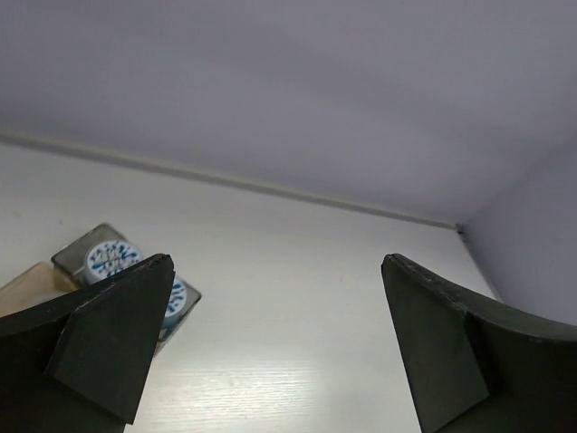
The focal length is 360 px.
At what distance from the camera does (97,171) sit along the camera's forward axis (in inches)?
22.96

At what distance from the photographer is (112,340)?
100 mm

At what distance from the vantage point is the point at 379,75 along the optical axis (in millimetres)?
614

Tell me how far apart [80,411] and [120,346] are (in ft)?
0.070

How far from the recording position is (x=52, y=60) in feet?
1.670

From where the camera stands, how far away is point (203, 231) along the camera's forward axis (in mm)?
598

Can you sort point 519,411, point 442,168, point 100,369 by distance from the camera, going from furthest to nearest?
point 442,168 → point 100,369 → point 519,411

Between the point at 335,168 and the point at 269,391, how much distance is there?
470mm

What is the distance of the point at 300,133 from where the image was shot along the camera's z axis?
0.682 meters

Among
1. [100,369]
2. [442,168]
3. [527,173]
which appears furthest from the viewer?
[527,173]

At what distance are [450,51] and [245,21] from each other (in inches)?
13.73

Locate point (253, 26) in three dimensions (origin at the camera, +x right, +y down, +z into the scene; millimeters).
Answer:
(-52, -277, 519)

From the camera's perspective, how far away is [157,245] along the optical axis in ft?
1.777

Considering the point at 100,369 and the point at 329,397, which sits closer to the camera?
the point at 100,369

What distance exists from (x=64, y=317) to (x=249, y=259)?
0.524m

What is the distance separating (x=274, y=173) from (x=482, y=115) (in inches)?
17.44

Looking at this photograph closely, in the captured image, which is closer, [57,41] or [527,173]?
[57,41]

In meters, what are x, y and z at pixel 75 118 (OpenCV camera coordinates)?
(-0.349, -0.161, 0.580)

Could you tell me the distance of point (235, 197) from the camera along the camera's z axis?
68.7cm

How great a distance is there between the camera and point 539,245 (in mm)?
841

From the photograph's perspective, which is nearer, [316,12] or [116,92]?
[316,12]

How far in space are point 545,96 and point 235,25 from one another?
0.629m

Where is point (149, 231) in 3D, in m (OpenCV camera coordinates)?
(-0.217, 0.023, 0.551)
